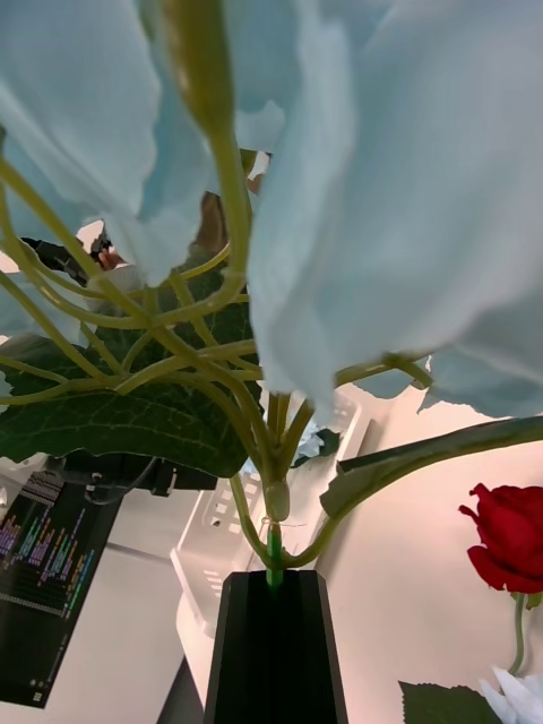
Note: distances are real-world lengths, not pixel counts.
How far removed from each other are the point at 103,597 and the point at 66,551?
1.169 feet

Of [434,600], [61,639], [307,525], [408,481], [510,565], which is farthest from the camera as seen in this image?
[61,639]

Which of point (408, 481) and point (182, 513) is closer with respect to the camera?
point (408, 481)

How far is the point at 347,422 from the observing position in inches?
25.47

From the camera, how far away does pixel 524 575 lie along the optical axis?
321 millimetres

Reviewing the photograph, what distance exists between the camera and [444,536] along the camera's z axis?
444 mm

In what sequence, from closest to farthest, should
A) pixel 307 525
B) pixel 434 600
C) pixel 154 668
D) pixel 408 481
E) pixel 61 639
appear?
1. pixel 434 600
2. pixel 408 481
3. pixel 307 525
4. pixel 61 639
5. pixel 154 668

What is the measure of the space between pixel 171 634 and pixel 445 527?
2039 millimetres

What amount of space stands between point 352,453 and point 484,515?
25.5 cm

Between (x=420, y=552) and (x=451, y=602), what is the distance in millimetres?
60

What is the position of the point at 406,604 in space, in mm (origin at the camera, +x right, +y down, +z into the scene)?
(143, 245, 447)

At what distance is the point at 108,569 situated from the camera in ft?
6.366

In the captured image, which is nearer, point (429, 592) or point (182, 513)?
point (429, 592)

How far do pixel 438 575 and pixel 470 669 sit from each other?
0.080 meters

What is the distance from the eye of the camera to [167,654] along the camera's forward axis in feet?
6.740

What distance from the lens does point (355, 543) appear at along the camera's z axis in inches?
21.80

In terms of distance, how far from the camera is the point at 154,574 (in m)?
2.015

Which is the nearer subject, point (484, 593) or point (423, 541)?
point (484, 593)

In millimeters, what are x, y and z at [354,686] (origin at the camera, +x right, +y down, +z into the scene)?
(93, 338, 461)

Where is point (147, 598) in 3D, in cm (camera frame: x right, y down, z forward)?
(-53.6, 107.0, 200.5)

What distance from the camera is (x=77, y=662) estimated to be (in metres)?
1.868

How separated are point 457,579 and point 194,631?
2.039 ft

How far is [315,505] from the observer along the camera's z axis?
655 millimetres
